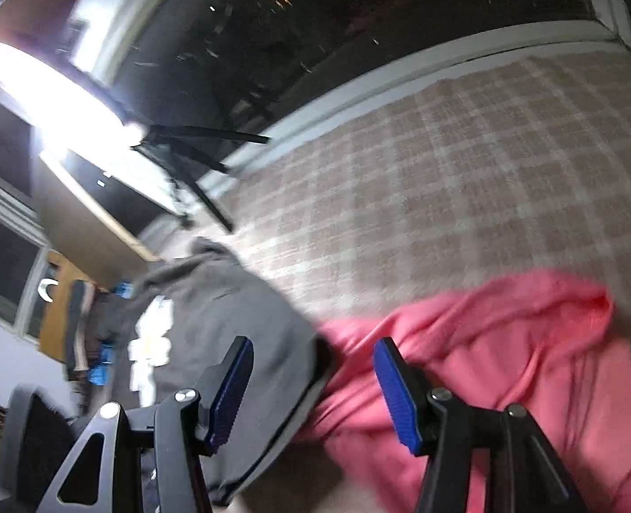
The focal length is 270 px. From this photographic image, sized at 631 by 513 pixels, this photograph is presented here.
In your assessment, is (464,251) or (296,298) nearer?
(464,251)

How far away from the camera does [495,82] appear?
0.202m

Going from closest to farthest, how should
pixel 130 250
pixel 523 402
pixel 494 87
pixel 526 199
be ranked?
pixel 523 402, pixel 526 199, pixel 494 87, pixel 130 250

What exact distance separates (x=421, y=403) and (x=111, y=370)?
2.344ft

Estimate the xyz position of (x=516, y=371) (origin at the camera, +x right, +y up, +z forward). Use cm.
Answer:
(8.9, -4.9, 8.9)

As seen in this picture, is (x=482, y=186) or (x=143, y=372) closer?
(x=482, y=186)

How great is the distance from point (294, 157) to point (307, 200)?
10.6cm

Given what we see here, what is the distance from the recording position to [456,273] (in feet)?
0.525

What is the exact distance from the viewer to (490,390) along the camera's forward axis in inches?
3.56

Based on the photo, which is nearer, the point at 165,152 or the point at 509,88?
the point at 509,88

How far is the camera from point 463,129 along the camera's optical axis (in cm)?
20.5

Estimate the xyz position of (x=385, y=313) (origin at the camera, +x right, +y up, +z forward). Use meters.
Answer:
(0.048, -0.038, 0.180)

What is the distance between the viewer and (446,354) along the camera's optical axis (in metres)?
0.112

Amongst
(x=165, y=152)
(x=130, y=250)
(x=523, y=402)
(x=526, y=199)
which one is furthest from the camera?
(x=130, y=250)

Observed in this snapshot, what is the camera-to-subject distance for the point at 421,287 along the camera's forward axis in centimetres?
17.2

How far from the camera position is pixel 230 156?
477 mm

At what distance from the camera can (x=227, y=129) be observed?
411mm

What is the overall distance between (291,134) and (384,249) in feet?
0.898

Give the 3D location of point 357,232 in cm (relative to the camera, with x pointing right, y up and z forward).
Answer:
(3.6, 2.0, 23.0)

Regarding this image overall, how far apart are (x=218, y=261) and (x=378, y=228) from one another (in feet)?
0.642

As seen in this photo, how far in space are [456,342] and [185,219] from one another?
0.549 meters

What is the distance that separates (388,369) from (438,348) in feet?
0.117

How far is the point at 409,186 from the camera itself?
0.710 ft
